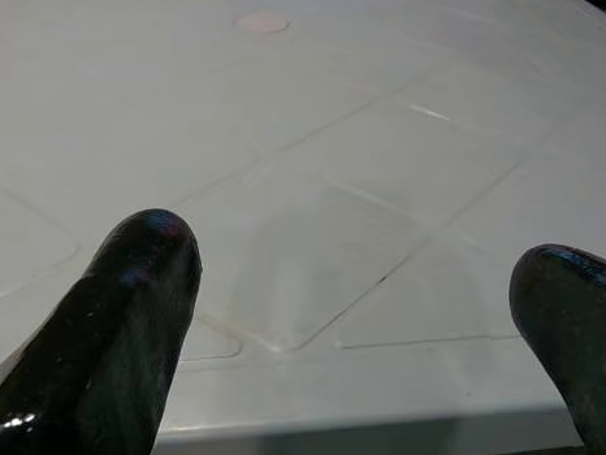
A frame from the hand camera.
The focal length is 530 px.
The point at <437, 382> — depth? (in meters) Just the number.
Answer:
0.220
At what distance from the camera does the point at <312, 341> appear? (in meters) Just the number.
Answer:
0.237
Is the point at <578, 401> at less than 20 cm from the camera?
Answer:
yes
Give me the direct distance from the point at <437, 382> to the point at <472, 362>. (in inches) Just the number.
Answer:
0.8
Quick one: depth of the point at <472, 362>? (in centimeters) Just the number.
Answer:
22.7
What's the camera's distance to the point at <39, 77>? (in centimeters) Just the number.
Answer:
43.0
